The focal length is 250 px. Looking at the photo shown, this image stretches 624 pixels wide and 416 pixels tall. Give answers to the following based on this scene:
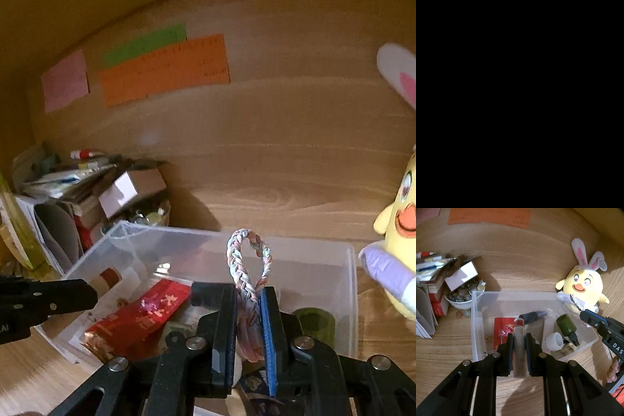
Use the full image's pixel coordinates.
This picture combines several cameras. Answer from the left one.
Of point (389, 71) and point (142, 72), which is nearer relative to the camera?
point (389, 71)

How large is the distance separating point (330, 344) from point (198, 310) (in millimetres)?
141

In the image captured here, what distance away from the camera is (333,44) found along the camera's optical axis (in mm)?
200

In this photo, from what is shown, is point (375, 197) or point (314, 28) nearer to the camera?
point (314, 28)

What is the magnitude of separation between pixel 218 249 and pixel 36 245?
1.078ft

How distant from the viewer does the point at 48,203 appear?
0.928 feet

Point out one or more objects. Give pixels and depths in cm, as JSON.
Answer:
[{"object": "bin", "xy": [350, 289], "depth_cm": 14.8}]

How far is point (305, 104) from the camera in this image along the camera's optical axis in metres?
0.247

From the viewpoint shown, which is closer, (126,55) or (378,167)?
(378,167)

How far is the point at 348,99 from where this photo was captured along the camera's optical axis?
0.730 ft

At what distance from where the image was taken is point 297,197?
0.304m

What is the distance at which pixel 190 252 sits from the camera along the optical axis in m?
0.263

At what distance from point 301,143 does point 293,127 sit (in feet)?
0.069

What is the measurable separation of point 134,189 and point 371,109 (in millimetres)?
297

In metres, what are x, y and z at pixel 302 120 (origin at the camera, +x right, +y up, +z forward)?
(0.103, 0.102, 0.257)

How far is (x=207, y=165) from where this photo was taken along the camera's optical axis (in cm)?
33.5

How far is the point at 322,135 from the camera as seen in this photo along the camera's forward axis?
0.836 ft

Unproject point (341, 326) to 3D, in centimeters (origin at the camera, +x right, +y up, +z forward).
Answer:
(9.6, -8.6, 14.8)
